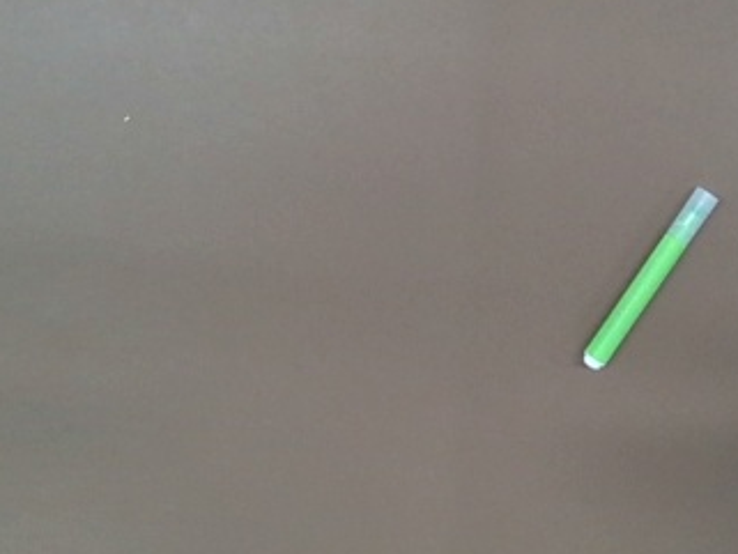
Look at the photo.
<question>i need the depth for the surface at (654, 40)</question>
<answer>20.7 inches</answer>
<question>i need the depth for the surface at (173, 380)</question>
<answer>24.2 inches</answer>
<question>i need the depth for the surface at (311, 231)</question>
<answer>22.9 inches</answer>
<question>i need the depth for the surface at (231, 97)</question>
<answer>22.6 inches</answer>
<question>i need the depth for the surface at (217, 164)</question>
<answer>23.0 inches</answer>
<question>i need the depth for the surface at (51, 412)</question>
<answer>24.9 inches</answer>
